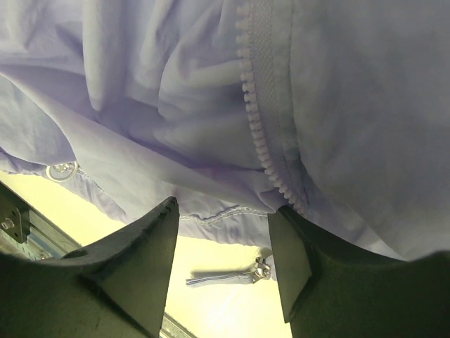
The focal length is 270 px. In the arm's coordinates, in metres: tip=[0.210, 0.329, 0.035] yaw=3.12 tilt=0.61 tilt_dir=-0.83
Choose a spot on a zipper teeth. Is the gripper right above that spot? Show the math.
Zipper teeth: pixel (244, 10)
Spot straight below the gripper: (223, 203)
Error right in the picture ≈ 0.012 m
Error up in the picture ≈ 0.090 m
Picture right, in the arm's axes = (cos(yaw), sin(yaw)) = (cos(3.12), sin(3.12)) = (-1.000, 0.022)
Picture up, in the arm's axes = (-sin(yaw), cos(yaw)) = (-0.022, -1.000)
Move = error right × picture right + error up × picture up = 0.012 × (-1.000, 0.022) + 0.090 × (-0.022, -1.000) = (-0.014, -0.090) m
New position = tip + move = (0.210, 0.329) + (-0.014, -0.090) = (0.196, 0.239) m
Distance to move = √((-0.014)² + (-0.090)²) = 0.091 m
Lined up (within 0.02 m)? 0.091 ≥ 0.02, so no
